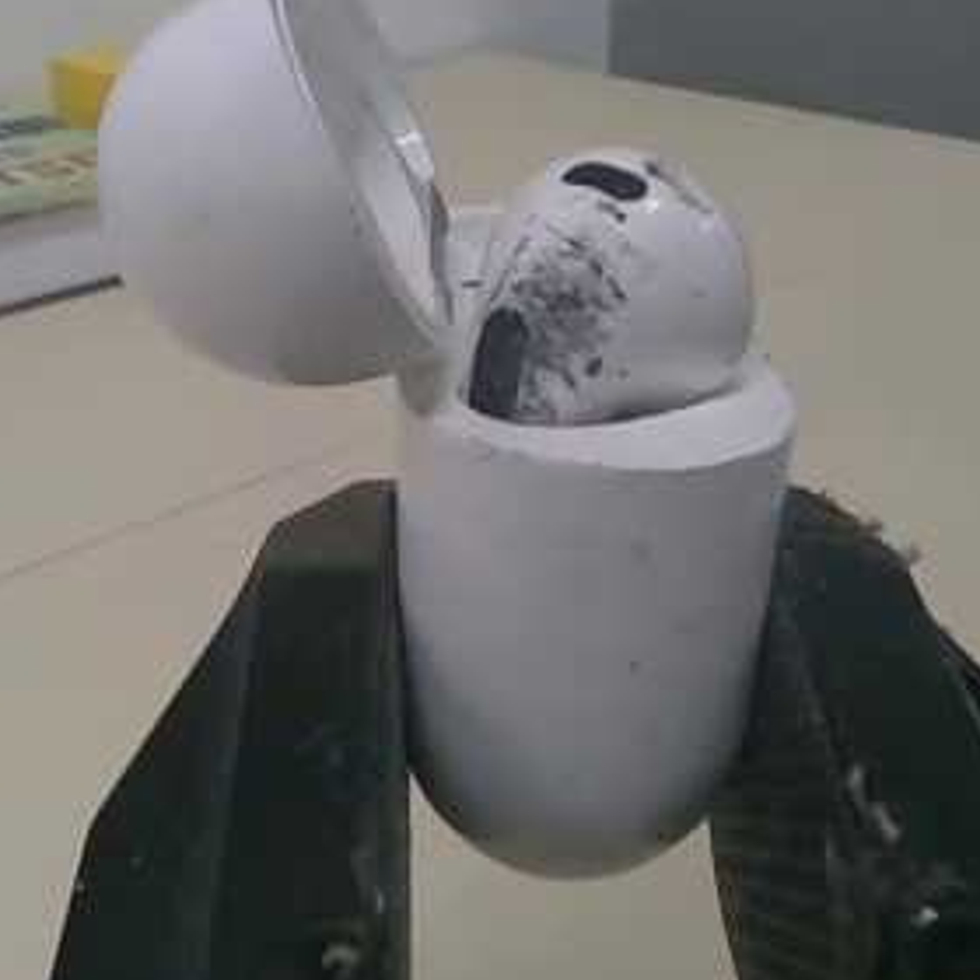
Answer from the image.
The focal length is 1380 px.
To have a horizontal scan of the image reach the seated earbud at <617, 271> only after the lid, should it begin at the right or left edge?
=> left
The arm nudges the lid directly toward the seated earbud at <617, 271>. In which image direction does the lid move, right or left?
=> right
